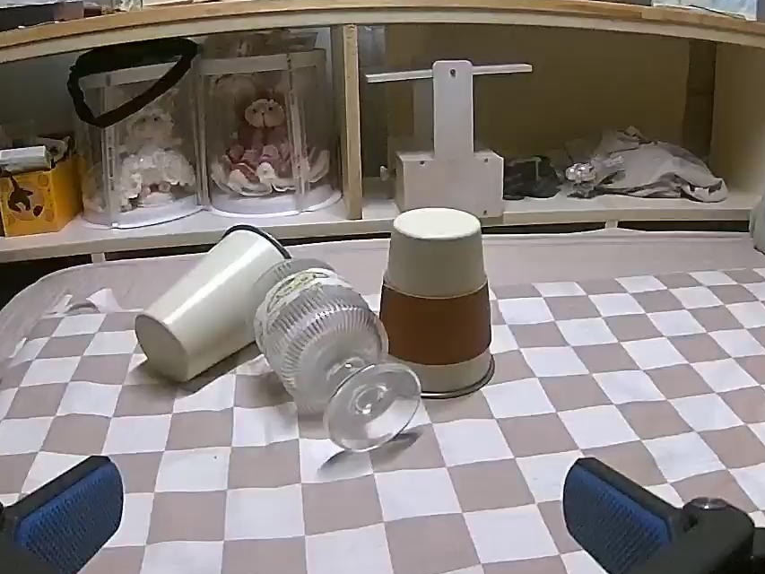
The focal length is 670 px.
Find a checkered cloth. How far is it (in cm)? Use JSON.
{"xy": [344, 548], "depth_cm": 30.8}
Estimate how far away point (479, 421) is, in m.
0.398
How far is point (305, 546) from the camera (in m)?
0.310
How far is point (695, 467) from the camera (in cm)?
33.9
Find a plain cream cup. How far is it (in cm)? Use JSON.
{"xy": [210, 313], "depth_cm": 43.6}
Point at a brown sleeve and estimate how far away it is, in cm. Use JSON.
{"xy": [437, 313], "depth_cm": 40.8}
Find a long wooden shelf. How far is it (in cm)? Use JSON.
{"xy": [344, 11], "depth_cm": 73.8}
